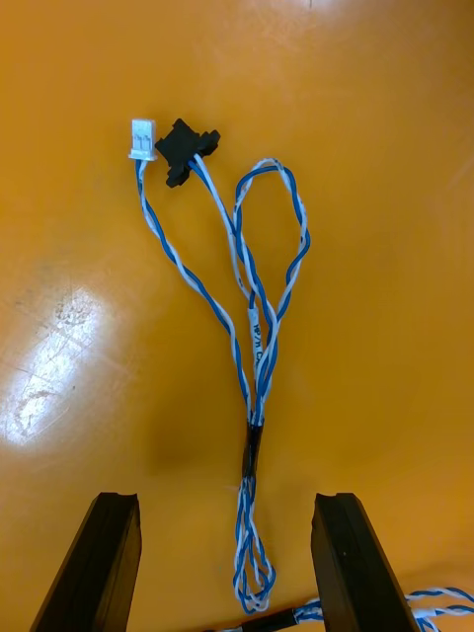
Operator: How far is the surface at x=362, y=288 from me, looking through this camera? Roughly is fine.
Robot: 10 cm
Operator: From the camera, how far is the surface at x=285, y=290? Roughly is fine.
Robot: 10 cm
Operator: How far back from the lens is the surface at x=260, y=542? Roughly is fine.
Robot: 12 cm
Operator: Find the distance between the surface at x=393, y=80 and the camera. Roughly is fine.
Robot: 9 cm
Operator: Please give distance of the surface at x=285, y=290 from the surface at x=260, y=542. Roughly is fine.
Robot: 8 cm
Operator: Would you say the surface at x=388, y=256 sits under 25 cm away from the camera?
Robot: yes
